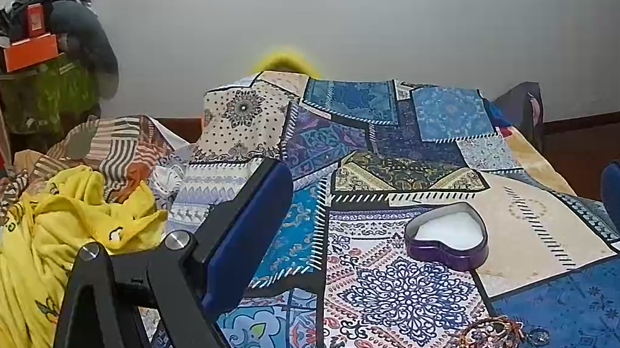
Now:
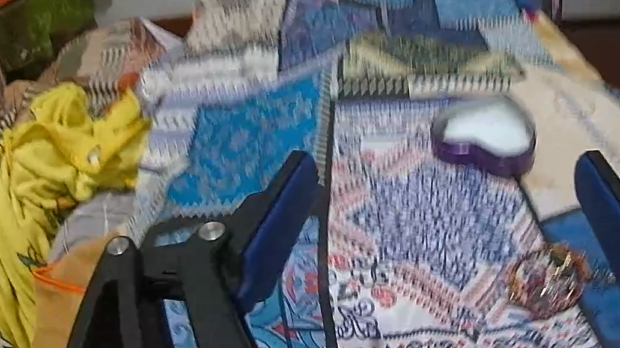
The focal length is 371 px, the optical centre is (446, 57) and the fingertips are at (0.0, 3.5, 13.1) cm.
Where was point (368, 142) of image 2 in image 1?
[355, 241]
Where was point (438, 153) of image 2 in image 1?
[410, 251]
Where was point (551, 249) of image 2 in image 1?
[494, 321]
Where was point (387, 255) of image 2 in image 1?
[368, 320]
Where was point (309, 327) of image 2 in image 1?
out of view
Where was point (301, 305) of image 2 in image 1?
out of view
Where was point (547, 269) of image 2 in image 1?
[490, 334]
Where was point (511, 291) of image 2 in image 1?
out of view
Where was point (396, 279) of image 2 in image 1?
[373, 336]
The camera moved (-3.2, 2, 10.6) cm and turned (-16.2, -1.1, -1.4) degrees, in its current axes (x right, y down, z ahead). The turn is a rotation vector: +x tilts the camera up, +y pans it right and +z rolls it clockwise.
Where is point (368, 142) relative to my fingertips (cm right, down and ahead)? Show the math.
In image 1: (355, 241)
Lens distortion: too large to triangulate
Depth ≈ 36.3 cm
Right of the camera ≈ -7.9 cm
Down from the camera ≈ 8.6 cm
From the fingertips = (right, down, depth) − fingertips = (-7.9, 8.6, 36.3) − (0.0, 3.5, 13.1) = (-7.9, 5.1, 23.2) cm
Would closing now pinch that exact spot? no
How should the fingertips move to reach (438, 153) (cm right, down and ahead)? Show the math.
In image 1: (410, 251)
Lens distortion: too large to triangulate
Depth ≈ 34.4 cm
Right of the camera ≈ -0.8 cm
Down from the camera ≈ 9.1 cm
From the fingertips = (right, down, depth) − fingertips = (-0.8, 9.1, 34.4) − (0.0, 3.5, 13.1) = (-0.8, 5.6, 21.3) cm
Would closing now pinch that exact spot? no
